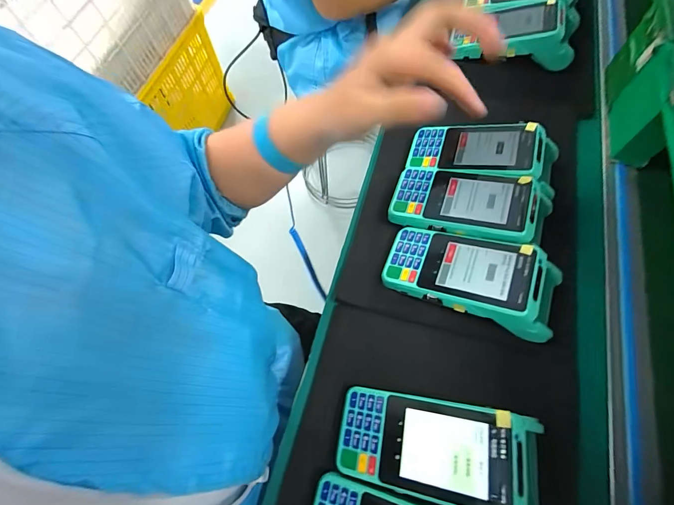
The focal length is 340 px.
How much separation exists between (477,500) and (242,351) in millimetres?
208

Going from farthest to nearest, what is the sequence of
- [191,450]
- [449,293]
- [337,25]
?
[337,25] > [449,293] > [191,450]

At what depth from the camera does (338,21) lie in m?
0.64

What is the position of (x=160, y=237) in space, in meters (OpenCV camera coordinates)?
(-0.107, -0.009, 0.203)

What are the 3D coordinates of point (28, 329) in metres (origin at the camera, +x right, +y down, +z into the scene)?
(-0.128, 0.032, 0.140)

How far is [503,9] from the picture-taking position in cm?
50.0

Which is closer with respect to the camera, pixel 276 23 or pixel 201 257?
pixel 201 257

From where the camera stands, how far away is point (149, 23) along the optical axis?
1.05 metres

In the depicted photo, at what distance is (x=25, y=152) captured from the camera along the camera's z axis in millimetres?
153

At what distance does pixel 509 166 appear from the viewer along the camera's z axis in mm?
374

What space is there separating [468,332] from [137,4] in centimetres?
128.9

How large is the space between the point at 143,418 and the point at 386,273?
0.839 ft

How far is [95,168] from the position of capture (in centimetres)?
17.0

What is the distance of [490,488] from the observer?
253 millimetres

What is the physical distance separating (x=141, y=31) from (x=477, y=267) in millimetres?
1245

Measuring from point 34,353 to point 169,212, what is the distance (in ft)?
0.32

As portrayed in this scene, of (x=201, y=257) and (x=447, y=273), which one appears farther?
(x=447, y=273)

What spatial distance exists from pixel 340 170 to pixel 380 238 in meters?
1.13

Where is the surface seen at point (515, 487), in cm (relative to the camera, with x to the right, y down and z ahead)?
(13.2, 17.4, 24.7)

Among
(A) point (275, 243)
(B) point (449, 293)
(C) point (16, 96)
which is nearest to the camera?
(C) point (16, 96)

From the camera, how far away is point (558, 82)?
0.50 metres

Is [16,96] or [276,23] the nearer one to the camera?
[16,96]

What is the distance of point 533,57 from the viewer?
48.6cm
